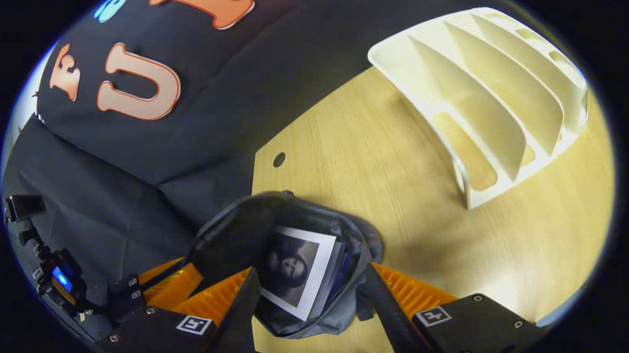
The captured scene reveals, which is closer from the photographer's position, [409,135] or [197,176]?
[409,135]

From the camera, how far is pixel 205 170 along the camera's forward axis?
821 millimetres

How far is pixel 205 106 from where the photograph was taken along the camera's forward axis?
0.554 metres

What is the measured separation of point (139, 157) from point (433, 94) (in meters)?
0.992

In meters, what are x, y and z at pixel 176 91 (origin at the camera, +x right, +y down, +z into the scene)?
(-0.398, -0.294, 0.467)

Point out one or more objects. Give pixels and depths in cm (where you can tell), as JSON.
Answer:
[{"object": "shelf", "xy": [489, 97]}, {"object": "book", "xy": [297, 268]}, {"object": "tabletop", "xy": [379, 162], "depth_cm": 40.0}]

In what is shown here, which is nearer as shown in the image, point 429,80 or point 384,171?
point 429,80

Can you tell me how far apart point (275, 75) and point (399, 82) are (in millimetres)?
375

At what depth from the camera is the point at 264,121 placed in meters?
0.672

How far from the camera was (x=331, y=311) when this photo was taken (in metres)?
0.276

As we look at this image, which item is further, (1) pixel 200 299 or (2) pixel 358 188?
(2) pixel 358 188

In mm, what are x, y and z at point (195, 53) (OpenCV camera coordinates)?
(-299, -371, 382)

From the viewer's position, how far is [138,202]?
664 mm

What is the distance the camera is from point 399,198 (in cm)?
33.8

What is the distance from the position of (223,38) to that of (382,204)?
22.25 inches

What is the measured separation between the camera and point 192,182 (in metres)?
0.833

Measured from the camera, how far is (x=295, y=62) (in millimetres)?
493
